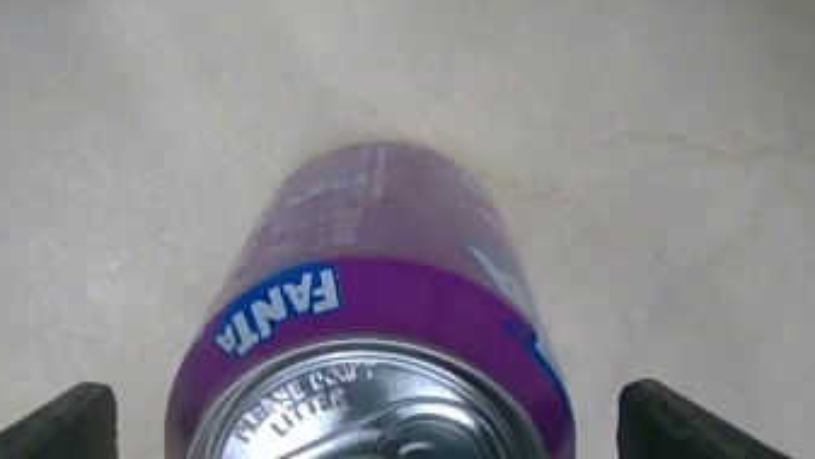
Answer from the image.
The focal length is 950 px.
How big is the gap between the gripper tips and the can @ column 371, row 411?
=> 0.6 inches
